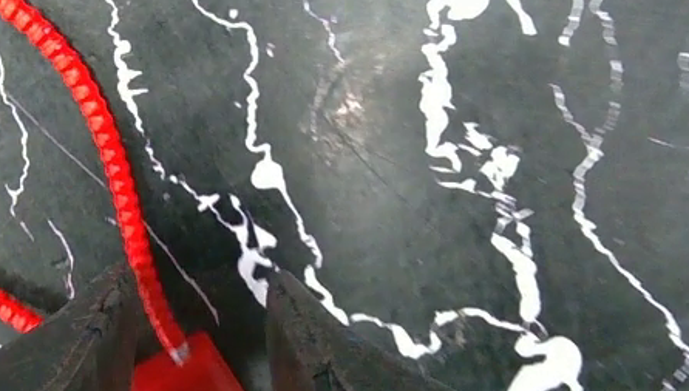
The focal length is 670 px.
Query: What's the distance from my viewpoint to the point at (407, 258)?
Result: The image puts the point at (407, 258) at a depth of 167 mm.
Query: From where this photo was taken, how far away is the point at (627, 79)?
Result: The point at (627, 79) is at a depth of 162 mm.
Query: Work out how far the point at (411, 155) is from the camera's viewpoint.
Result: The depth at the point at (411, 155) is 158 mm.
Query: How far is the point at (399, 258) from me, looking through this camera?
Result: Seen from the camera, the point at (399, 258) lies at a depth of 166 mm.
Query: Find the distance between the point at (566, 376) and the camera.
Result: The z-distance from the camera to the point at (566, 376) is 188 mm.
